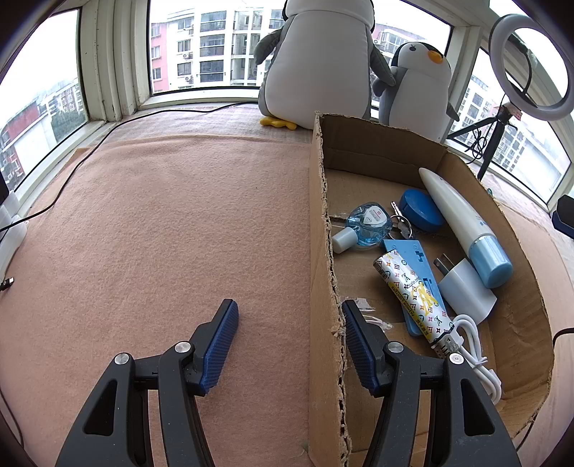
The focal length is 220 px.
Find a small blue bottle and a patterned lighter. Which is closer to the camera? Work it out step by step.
Small blue bottle: pixel (369, 222), depth ≈ 15.4 cm
Patterned lighter: pixel (431, 318), depth ≈ 10.6 cm
Comparison: 10.6 < 15.4
Answer: patterned lighter
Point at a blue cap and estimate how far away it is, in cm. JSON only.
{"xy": [417, 206], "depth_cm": 17.4}
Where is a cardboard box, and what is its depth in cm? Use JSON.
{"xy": [361, 161], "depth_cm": 21.5}
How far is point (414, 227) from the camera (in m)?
0.18
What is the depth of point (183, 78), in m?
0.35
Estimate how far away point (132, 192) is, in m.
0.18
